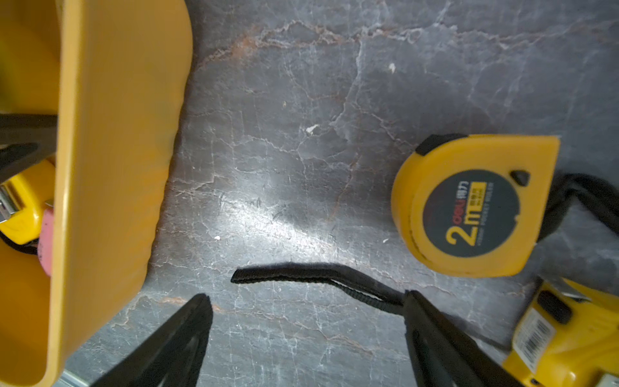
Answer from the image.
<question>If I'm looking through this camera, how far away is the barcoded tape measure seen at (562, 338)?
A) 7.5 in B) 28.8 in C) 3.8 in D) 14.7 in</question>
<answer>C)</answer>
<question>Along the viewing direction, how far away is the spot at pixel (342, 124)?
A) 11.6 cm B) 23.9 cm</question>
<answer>A)</answer>
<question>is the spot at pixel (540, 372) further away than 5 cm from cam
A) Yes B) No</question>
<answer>A)</answer>
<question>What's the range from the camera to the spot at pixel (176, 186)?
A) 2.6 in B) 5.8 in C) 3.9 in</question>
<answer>B)</answer>
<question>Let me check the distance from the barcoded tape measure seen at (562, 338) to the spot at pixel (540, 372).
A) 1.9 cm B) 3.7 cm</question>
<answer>A)</answer>
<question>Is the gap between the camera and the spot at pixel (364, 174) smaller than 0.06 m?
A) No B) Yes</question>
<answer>A)</answer>
